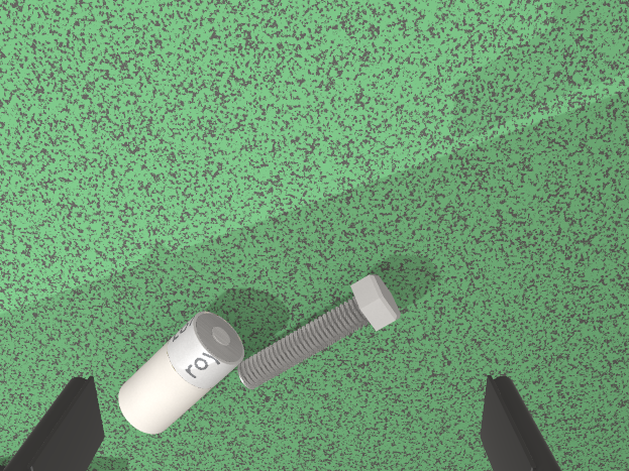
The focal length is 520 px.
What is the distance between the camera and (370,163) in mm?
245

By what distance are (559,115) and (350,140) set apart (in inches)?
3.72

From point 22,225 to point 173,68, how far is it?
0.364 feet

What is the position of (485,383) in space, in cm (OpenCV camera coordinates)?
(9.5, 8.2, 29.0)

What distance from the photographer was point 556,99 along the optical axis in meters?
0.233

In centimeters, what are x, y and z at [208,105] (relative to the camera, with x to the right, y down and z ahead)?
(-4.8, -5.9, 23.6)

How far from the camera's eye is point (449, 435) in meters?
0.304

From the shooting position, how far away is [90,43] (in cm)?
22.8

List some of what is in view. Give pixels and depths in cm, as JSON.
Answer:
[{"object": "battery", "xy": [181, 372], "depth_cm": 25.2}, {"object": "bolt", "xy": [323, 332], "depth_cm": 25.7}]

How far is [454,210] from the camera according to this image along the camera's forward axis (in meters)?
0.253

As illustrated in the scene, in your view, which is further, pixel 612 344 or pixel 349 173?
pixel 612 344

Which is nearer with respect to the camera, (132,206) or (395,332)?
(132,206)

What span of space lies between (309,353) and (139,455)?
134 millimetres

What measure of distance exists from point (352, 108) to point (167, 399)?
16.6cm

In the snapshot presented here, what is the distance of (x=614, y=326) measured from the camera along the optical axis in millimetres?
275

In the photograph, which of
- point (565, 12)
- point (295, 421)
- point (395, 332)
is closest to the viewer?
point (565, 12)

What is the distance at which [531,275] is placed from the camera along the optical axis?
0.265m

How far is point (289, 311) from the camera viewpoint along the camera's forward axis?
275 millimetres
